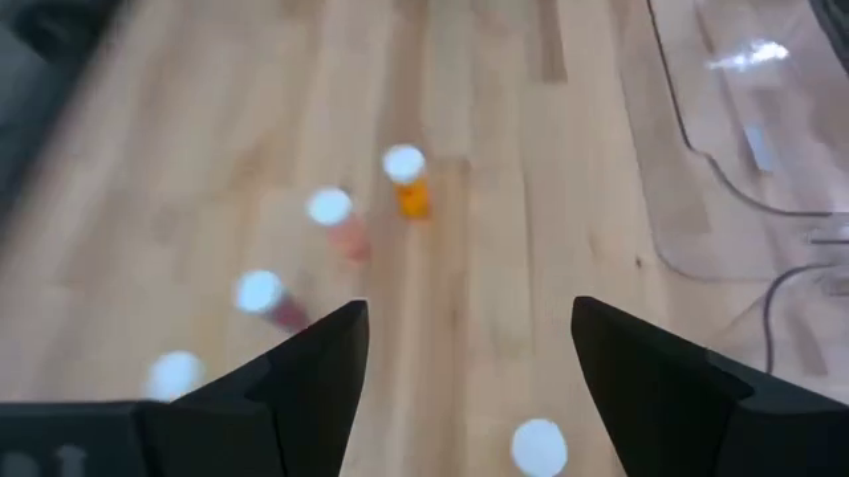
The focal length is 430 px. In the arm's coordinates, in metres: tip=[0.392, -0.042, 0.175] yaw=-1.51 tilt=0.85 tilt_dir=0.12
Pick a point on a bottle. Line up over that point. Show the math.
Bottle: pixel (402, 158)
Going straight down, the gripper lands at: (464, 412)
Gap right in the image ≈ -0.035 m
Gap up in the image ≈ 0.148 m
Image right, in the arm's axes = (cos(yaw), sin(yaw)) = (cos(-1.51), sin(-1.51)) = (0.061, -0.998)
Image up, in the arm's axes = (-sin(yaw), cos(yaw)) = (0.998, 0.061)
Move = gap right × image right + gap up × image up = -0.035 × (0.061, -0.998) + 0.148 × (0.998, 0.061) = (0.146, 0.044) m
Goal = tip + move = (0.392, -0.042) + (0.146, 0.044) = (0.538, 0.002) m
Length of the move = √(0.146² + 0.044²) = 0.152 m
Already lined up (within 0.02 m)? 0.152 ≥ 0.02, so no
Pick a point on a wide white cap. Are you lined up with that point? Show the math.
Wide white cap: pixel (260, 290)
Going straight down, the gripper lands at: (464, 412)
Gap right in the image ≈ -0.117 m
Gap up in the image ≈ 0.060 m
Image right, in the arm's axes = (cos(yaw), sin(yaw)) = (cos(-1.51), sin(-1.51)) = (0.061, -0.998)
Image up, in the arm's axes = (-sin(yaw), cos(yaw)) = (0.998, 0.061)
Move = gap right × image right + gap up × image up = -0.117 × (0.061, -0.998) + 0.060 × (0.998, 0.061) = (0.053, 0.120) m
Goal = tip + move = (0.392, -0.042) + (0.053, 0.120) = (0.445, 0.078) m
Length of the move = √(0.053² + 0.120²) = 0.131 m
Lined up (within 0.02 m)? 0.131 ≥ 0.02, so no
